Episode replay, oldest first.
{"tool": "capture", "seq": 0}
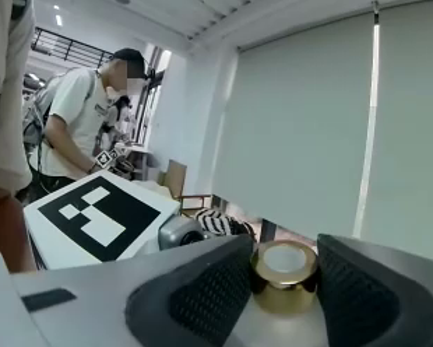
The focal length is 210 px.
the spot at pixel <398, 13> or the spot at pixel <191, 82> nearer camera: spot at pixel <398, 13>
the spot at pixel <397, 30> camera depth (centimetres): 88.7
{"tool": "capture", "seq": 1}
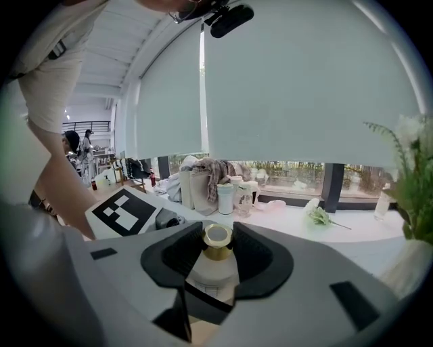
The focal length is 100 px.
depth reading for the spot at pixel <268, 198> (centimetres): 67.1
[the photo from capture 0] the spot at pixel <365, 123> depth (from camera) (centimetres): 114.8
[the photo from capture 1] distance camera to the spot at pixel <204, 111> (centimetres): 75.0
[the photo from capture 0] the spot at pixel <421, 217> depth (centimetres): 86.0
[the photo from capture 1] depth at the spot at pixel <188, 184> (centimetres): 62.8
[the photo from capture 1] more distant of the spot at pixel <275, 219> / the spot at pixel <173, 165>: spot at pixel <173, 165>
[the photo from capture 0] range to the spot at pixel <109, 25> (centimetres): 265.0
